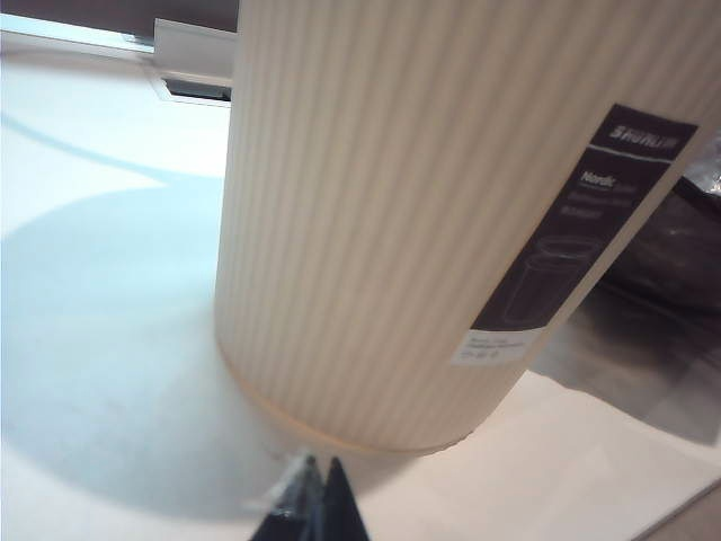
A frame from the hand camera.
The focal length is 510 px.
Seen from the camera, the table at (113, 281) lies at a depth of 31cm.
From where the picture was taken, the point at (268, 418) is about 27cm away.
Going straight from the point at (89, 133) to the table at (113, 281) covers 21cm.
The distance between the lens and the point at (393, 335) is 21cm.
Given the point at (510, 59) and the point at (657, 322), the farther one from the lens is the point at (657, 322).
